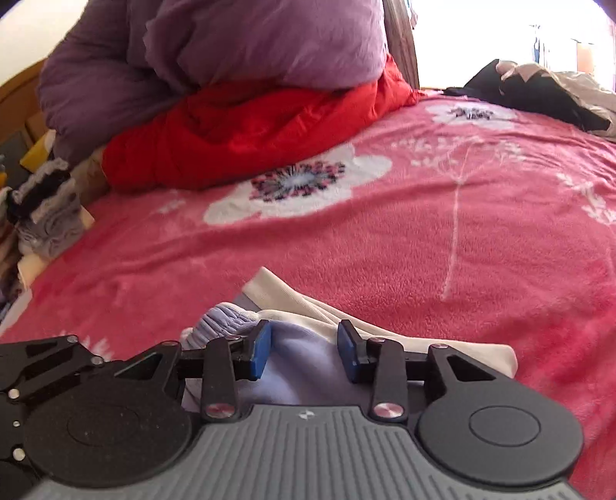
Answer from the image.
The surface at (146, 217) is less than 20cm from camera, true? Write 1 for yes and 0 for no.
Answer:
0
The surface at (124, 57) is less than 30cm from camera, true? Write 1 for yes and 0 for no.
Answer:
0
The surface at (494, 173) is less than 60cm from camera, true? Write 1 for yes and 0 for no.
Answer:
1
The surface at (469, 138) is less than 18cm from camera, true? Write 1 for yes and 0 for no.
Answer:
0
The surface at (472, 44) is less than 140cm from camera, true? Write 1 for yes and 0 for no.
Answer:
0
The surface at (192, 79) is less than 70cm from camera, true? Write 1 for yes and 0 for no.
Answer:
1
